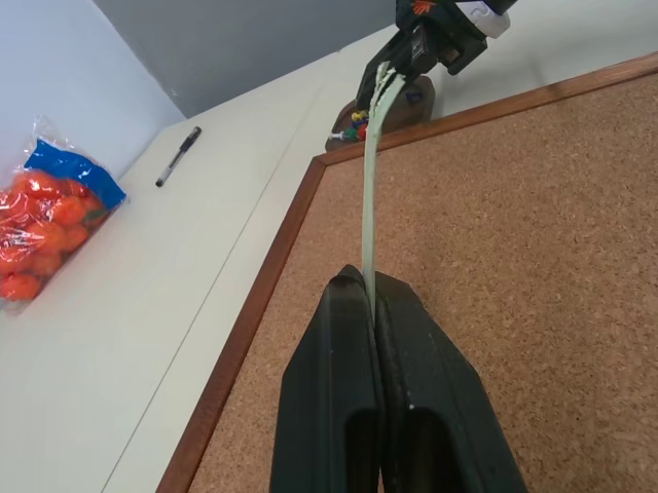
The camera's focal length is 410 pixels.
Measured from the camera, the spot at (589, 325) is one hundred thirty-nine millimetres away.
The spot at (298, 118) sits four hundred sixty-two millimetres from the camera.
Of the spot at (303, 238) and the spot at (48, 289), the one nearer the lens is the spot at (303, 238).
